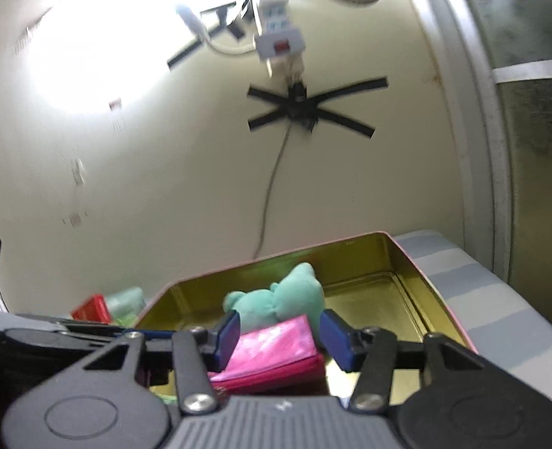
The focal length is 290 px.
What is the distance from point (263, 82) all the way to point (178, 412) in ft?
1.458

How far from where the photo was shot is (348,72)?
39.6 cm

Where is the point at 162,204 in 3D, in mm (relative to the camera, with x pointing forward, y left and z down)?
(481, 199, -38)

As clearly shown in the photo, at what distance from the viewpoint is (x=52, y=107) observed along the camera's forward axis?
0.432 m

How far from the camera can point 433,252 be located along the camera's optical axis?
370 mm

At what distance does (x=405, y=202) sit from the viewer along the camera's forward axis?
0.449 meters

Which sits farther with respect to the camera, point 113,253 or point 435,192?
point 113,253

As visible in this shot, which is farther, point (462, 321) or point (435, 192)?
point (435, 192)

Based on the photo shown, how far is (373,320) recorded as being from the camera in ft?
0.924

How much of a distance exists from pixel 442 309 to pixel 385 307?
12.2cm

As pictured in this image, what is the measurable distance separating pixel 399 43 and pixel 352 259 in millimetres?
356

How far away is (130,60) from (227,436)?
55.2 cm

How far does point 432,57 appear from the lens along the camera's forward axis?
1.208 ft

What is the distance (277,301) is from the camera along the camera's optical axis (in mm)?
274

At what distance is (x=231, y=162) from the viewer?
1.484 ft

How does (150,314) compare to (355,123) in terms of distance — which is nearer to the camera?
(150,314)

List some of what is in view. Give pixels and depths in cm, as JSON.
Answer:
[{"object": "wallet", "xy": [273, 351], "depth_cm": 21.6}]

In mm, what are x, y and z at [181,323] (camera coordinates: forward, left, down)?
(368, 132, 135)
